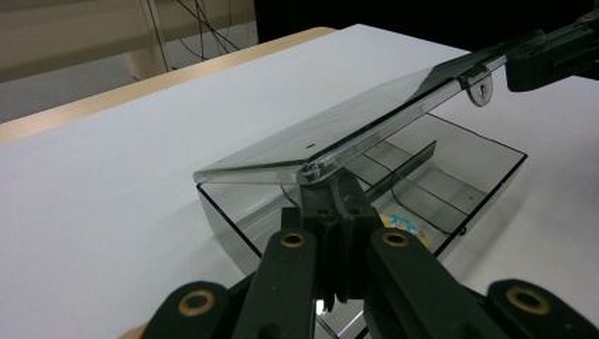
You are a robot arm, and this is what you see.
**Question:** The spot at [524, 243] to the spot at [61, 256], how far, in inches?
**Answer:** 12.2

**Question:** In the actual world, the spot at [492, 229] is how far from the spot at [132, 314], in inches?
**Answer:** 9.4

**Question:** depth of the spot at [524, 243]
Measure in inches.
**Answer:** 8.2

**Question:** Estimate depth: the spot at [195, 168]. Measure in inches.
**Answer:** 10.5

